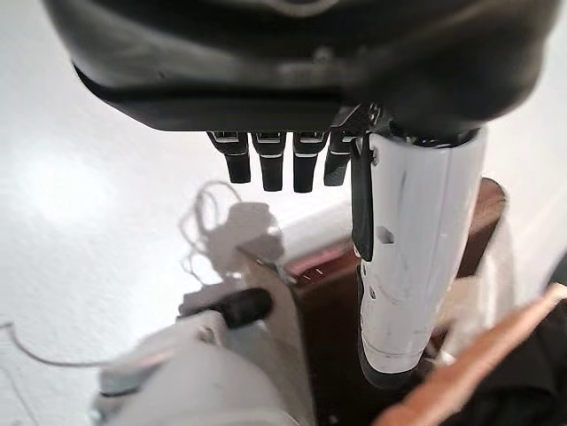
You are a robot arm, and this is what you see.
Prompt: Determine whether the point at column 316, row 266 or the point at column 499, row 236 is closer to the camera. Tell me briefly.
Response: The point at column 316, row 266 is nearer.

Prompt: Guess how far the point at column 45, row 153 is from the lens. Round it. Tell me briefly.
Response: Around 52 cm.

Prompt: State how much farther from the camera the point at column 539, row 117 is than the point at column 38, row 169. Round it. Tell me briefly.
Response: 36 cm more distance.

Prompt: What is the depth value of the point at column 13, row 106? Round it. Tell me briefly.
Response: Somewhere near 52 cm.

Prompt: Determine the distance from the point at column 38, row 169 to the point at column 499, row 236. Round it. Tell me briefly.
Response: Roughly 101 cm in a straight line.

